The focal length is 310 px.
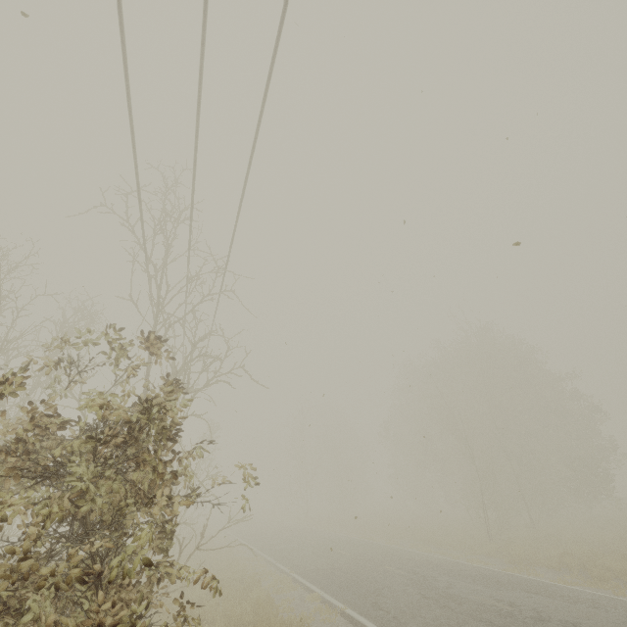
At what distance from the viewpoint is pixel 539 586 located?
10492 millimetres

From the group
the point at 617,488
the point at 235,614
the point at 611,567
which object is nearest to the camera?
the point at 235,614

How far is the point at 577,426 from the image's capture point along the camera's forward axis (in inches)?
1010

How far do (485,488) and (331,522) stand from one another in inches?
699

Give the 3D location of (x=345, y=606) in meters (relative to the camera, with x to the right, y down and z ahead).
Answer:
(0.99, 9.15, 9.78)

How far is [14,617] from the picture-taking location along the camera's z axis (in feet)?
9.52

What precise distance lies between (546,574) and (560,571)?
2.76ft

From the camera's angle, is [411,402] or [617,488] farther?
[617,488]

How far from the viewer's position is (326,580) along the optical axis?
41.6 feet

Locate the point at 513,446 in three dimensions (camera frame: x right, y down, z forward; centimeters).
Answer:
(1503, 996, 2352)

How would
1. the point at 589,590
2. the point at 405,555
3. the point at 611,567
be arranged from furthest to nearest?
the point at 405,555, the point at 611,567, the point at 589,590

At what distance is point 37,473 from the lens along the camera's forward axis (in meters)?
2.97

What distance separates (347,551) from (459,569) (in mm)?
6906

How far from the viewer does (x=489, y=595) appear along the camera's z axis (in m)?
9.78

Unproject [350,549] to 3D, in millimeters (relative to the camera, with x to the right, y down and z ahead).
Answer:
(2130, 13657, 18172)

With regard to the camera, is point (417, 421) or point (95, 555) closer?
point (95, 555)

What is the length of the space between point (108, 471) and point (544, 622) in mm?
10898

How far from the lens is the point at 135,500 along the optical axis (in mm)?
3484

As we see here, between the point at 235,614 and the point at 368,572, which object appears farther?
the point at 368,572

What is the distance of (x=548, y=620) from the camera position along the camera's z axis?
784 centimetres

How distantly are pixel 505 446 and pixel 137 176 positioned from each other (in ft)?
89.1
